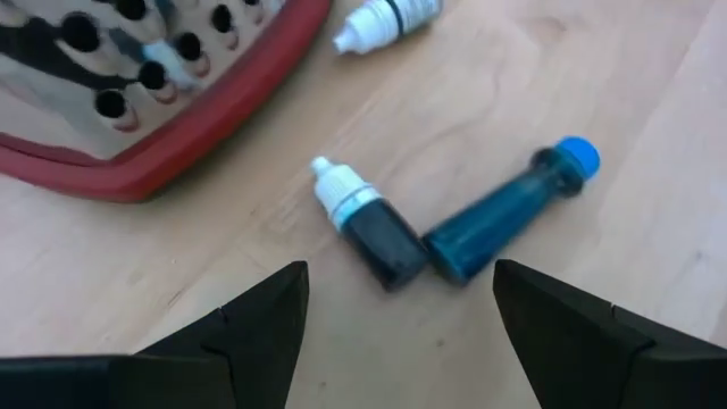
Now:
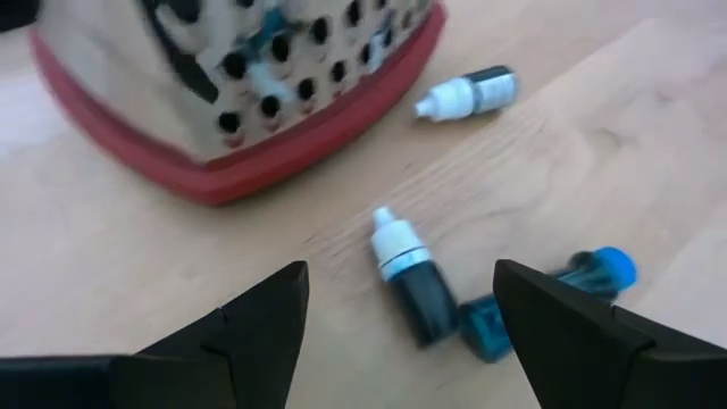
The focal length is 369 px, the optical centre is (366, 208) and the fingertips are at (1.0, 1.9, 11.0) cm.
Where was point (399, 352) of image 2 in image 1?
[370, 300]
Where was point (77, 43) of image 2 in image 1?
out of view
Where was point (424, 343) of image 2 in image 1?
[388, 283]
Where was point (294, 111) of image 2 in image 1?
[187, 75]
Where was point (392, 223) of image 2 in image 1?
[332, 170]
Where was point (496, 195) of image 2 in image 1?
[443, 114]
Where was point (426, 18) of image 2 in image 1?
out of view
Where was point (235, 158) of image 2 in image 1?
[141, 144]
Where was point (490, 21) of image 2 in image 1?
out of view
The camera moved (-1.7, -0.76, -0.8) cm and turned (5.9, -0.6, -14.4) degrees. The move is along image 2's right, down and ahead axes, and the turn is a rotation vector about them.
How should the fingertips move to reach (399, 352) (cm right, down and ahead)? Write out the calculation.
Match in image 1: (370, 300)
Lens distortion: small
Without the rotation = (370, 300) rotated by (-5.9, 0.6, 14.4) degrees = (345, 340)
Parallax in x = 345 - 399 = -54 px
Pixels from centre = 345 - 366 = -21 px
Depth = (focal length · move right - pixels from centre · move ahead) / parallax = (369 · (-1.7) - (-21) · (-0.8)) / (-54) = (-627.3 - 16.8) / (-54) = -644.1 / (-54) = 11.9 cm
Right of the camera = (x - centre x) · depth / focal length = (399 - 366) · 11.9 / 369 = 1.1 cm
Down from the camera = (y - centre y) · depth / focal length = (352 - 208) · 11.9 / 369 = 4.6 cm
From the fingertips = (right, down, depth) - fingertips = (1.1, 4.6, 11.9) - (1.0, 1.9, 11.0) = (0.1, 2.7, 0.9) cm
Between the fingers? no
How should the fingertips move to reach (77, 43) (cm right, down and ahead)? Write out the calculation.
Match in image 1: out of view, so can't triangulate
Depth by eye ≈ 9.9 cm
Right of the camera = (x - centre x) · depth / focal length = (77 - 366) · 9.9 / 369 = -7.8 cm
Down from the camera = (y - centre y) · depth / focal length = (43 - 208) · 9.9 / 369 = -4.4 cm
From the fingertips = (right, down, depth) - fingertips = (-7.8, -4.4, 9.9) - (1.0, 1.9, 11.0) = (-8.8, -6.3, -1.1) cm
Between the fingers? no
